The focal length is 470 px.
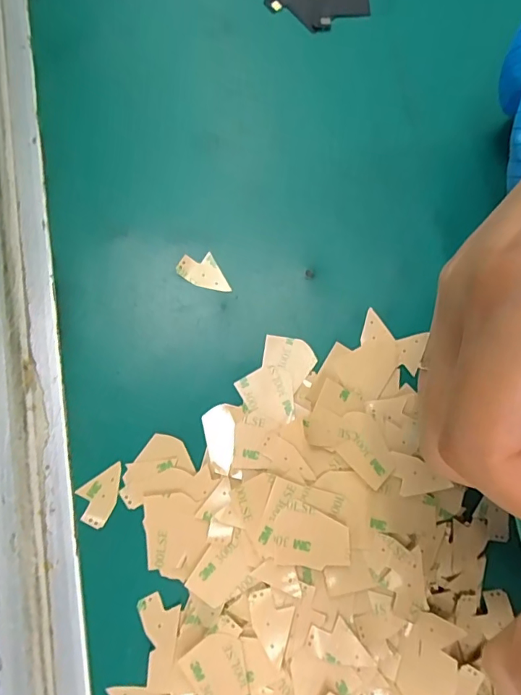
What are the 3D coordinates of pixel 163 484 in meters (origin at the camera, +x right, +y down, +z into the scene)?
(-0.041, 0.058, 0.201)

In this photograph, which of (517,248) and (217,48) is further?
(217,48)

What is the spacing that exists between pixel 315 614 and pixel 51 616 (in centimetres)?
10.8

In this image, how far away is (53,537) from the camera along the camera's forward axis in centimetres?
19.9

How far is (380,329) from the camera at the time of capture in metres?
0.22

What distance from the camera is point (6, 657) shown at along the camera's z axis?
0.622 feet

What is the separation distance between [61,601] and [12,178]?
19.3 cm

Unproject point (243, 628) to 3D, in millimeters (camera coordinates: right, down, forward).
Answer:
(-7, 108, 182)

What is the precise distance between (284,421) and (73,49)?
217 millimetres

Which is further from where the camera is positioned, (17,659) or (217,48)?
(217,48)

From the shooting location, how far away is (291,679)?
0.18 metres

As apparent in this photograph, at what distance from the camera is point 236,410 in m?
0.21

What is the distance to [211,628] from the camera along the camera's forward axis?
182 millimetres

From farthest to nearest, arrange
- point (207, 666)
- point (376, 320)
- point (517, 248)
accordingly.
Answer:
point (376, 320), point (207, 666), point (517, 248)

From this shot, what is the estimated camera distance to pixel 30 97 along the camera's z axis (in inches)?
9.34

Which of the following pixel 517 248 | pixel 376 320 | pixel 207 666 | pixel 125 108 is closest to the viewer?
pixel 517 248

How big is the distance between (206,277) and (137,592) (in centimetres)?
13.8

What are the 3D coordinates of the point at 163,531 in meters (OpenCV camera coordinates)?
(-0.041, 0.077, 0.198)

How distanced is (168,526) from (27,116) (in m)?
0.21

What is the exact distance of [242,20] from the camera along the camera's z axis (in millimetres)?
245

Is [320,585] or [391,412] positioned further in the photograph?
[391,412]

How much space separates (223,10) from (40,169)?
125 mm

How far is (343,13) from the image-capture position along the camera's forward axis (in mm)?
250
